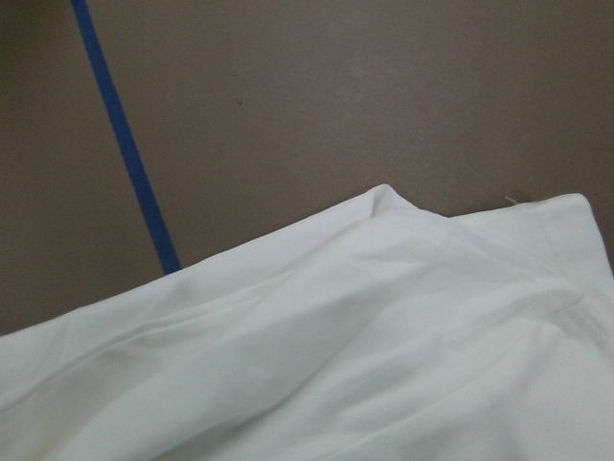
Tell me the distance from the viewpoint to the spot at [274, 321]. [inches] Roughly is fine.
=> 9 inches, roughly.
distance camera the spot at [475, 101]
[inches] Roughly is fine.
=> The spot at [475, 101] sits about 10 inches away.
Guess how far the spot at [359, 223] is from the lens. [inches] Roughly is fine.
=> It's about 9 inches away.
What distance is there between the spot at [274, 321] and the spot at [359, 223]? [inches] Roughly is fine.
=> Estimated: 3 inches.
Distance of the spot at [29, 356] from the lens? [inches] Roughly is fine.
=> Depth: 9 inches.
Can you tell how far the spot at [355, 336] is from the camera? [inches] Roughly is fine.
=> Roughly 9 inches.
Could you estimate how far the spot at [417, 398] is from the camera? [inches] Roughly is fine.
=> That's 8 inches.
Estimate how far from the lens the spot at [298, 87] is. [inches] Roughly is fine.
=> Close to 11 inches.
